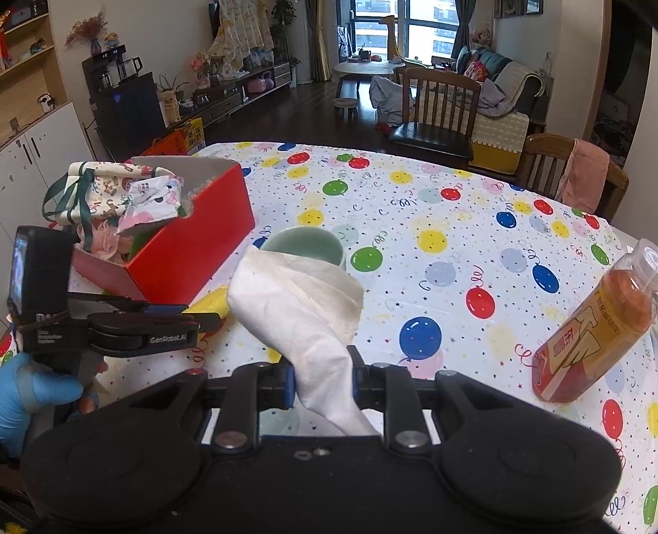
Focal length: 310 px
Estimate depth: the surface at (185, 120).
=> around 2.22 m
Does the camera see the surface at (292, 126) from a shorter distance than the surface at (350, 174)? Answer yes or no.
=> no
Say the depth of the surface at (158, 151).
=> around 1.98 m
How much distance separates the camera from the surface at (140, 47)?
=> around 1.70 m
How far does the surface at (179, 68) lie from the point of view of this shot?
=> around 2.24 m
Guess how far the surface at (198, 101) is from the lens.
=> around 2.44 m
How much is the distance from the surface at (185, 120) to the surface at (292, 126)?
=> around 1.03 m
